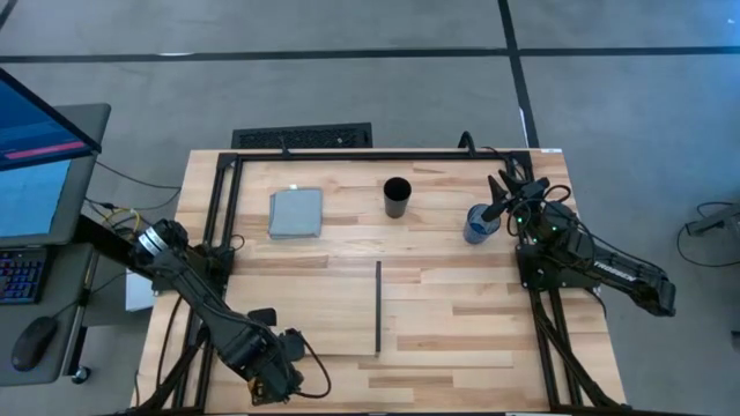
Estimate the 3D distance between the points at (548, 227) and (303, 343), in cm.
57.9
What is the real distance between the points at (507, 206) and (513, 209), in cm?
1.8
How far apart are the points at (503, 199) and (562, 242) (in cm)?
16.2
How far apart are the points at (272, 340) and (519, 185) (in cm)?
68.0
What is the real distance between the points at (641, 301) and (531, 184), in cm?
38.3
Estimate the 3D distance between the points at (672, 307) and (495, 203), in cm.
45.8
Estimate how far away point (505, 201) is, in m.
0.905
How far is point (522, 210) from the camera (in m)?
0.874
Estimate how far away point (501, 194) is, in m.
0.892
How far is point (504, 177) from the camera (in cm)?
95.2
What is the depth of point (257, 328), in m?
0.608
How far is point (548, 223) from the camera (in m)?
0.802
